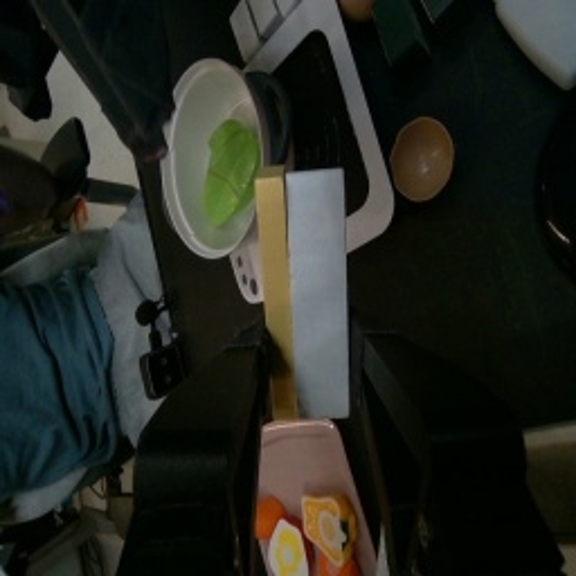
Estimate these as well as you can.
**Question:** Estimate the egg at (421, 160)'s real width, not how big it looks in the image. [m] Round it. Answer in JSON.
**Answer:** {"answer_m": 0.04}

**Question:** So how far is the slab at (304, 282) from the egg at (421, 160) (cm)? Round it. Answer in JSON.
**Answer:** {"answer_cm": 18}

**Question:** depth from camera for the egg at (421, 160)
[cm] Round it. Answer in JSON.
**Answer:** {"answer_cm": 26}

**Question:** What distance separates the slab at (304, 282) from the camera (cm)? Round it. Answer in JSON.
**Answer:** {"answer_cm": 12}

